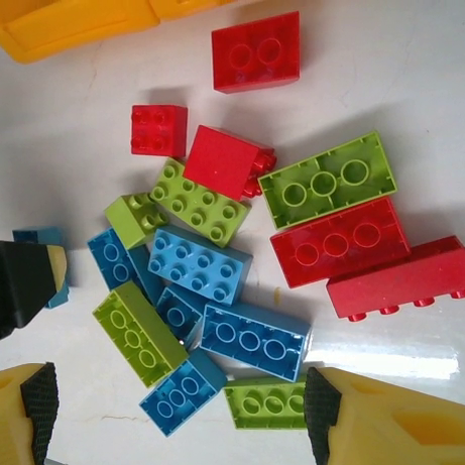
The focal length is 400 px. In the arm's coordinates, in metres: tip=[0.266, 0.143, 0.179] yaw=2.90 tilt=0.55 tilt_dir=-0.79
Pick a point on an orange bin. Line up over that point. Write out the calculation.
Orange bin: pixel (72, 20)
Going straight down, the gripper lands at: (301, 258)
Offset right in the image ≈ -0.141 m
Offset up in the image ≈ 0.139 m
Image right, in the arm's axes = (cos(yaw), sin(yaw)) = (cos(2.90), sin(2.90)) = (-0.971, 0.239)
Image up, in the arm's axes = (-sin(yaw), cos(yaw)) = (-0.239, -0.971)
Move = offset right × image right + offset up × image up = -0.141 × (-0.971, 0.239) + 0.139 × (-0.239, -0.971) = (0.104, -0.169) m
New position = tip + move = (0.266, 0.143) + (0.104, -0.169) = (0.370, -0.026) m
Length of the move = √(0.104² + (-0.169)²) = 0.198 m
Lined up already (within 0.02 m)? 0.198 ≥ 0.02, so no
